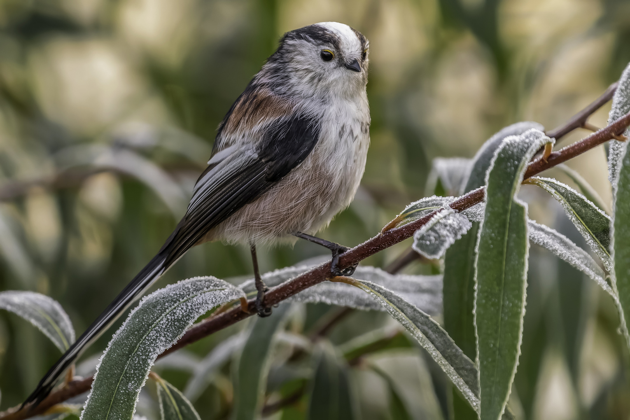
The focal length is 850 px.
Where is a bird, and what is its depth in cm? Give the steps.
Pixel: (271, 167)
Edges: (31, 406), (368, 44)
Size in pixels = sqrt((368 - 31)^2 + (406 - 44)^2) = 495 px
Actual size ≈ 13.8 cm
Distance from the camera = focal length * actual size / size in pixels = 850 * 13.8 / 495 = 23.7 cm
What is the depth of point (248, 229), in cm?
23.9
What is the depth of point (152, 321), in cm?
18.4
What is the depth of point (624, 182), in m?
0.157
